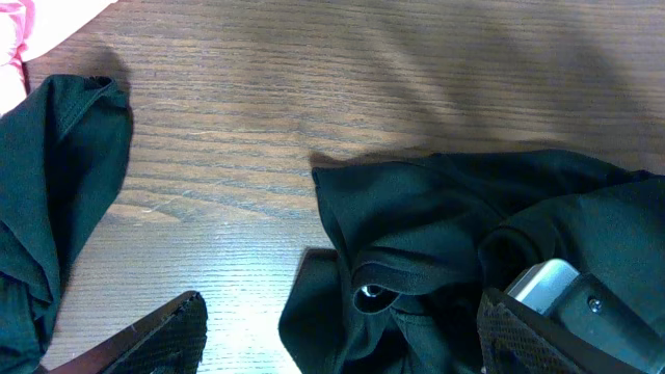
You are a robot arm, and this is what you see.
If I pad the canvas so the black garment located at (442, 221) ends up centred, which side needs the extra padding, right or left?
right

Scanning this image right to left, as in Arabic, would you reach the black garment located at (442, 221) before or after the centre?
before

